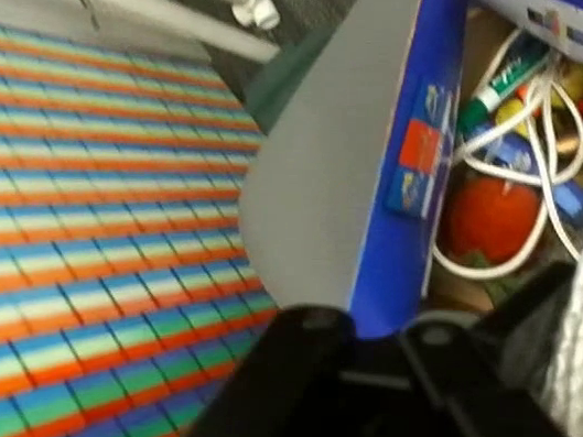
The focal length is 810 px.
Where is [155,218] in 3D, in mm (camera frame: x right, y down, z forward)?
(-133, -1, 855)

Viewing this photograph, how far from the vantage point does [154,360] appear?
0.705 m

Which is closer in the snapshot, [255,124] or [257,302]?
[257,302]

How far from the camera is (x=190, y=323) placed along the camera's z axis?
0.772 metres

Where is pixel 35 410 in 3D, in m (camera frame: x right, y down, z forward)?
(-0.170, 0.130, 0.594)

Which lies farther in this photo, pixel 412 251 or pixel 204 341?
pixel 204 341

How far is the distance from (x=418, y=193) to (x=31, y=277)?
33.3 cm

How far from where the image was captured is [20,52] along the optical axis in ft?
2.996

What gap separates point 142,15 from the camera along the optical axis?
1.050 metres

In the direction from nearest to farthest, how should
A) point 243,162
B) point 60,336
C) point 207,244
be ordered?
point 60,336, point 207,244, point 243,162

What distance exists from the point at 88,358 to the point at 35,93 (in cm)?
33.7

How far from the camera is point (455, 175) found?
2.003ft

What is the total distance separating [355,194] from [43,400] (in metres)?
0.313

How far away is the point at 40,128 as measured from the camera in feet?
2.745

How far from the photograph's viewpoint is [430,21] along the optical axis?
1.543 feet

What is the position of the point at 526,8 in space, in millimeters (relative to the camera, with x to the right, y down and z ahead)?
(137, -124, 456)

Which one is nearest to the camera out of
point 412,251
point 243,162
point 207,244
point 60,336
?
point 412,251

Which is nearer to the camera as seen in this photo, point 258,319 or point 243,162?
point 258,319

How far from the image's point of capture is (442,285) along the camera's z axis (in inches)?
24.41

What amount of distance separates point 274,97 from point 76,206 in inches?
19.73

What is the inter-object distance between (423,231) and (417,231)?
0.041 feet

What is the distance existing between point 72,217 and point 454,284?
356mm

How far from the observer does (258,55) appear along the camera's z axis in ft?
4.068
